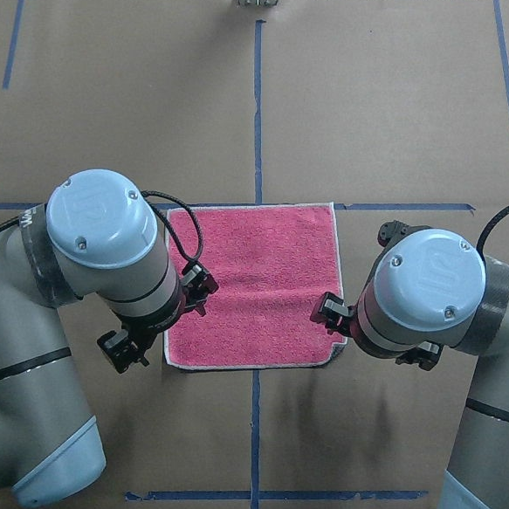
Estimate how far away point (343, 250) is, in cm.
87.2
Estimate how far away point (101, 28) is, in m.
1.019
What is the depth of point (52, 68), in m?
0.978
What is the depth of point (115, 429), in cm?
78.6
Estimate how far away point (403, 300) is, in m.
0.455
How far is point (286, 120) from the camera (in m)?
0.949
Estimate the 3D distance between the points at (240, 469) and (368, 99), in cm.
59.5
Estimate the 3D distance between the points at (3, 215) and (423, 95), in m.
0.668
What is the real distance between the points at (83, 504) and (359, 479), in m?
0.342
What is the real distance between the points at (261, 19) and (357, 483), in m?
0.747
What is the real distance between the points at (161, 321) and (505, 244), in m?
0.528
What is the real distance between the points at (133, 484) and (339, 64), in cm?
70.3
